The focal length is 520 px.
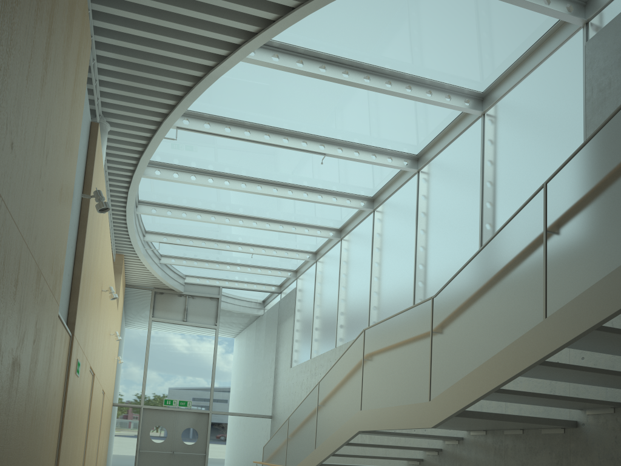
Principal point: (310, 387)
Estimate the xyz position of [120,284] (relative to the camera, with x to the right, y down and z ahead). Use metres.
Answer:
(-4.53, -2.44, 12.28)

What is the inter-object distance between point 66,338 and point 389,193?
7124 millimetres

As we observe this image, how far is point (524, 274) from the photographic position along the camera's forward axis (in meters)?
3.75

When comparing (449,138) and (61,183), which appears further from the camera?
(449,138)

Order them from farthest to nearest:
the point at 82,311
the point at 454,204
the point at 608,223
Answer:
the point at 454,204
the point at 82,311
the point at 608,223

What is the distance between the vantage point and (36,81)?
2.38 m

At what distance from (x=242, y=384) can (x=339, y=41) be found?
1104 centimetres

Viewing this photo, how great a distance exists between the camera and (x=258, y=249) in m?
13.0

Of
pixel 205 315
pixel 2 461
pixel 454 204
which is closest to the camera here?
pixel 2 461

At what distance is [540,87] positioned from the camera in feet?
20.0

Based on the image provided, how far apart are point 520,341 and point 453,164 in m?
5.06

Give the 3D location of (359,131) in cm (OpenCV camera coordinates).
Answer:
(75, -393, 792)

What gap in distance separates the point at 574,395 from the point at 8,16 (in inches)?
203

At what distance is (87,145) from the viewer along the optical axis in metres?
4.78

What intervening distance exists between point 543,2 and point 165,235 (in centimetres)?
913

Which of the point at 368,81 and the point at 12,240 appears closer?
the point at 12,240

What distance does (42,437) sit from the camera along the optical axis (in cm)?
351

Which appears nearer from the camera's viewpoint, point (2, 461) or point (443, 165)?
point (2, 461)

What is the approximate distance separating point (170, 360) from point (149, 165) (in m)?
7.29

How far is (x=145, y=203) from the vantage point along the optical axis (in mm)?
10553

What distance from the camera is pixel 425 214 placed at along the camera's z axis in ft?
27.4

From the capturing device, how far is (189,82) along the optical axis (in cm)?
603

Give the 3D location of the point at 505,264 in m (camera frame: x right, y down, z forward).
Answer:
(1.50, -0.94, 3.96)
